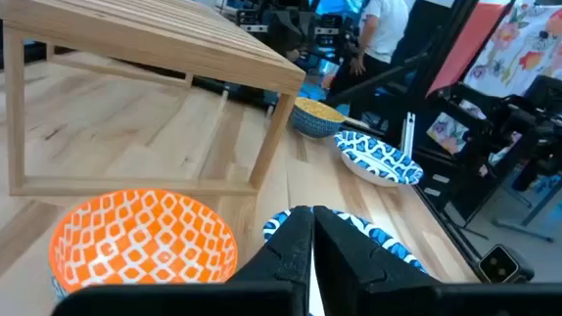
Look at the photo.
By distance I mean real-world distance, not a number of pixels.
### Could you work out the distance between pixel <53, 192> and pixel <452, 14>? Roughly is fine.
79 cm

### How far is pixel <459, 69> from where the picture was taken? Roughly is fine.
337 cm

### Which one's further back, pixel <21, 280> or pixel <452, 14>?
pixel <452, 14>

### Depth reading at pixel <171, 210>? Roughly is fine.
27 cm

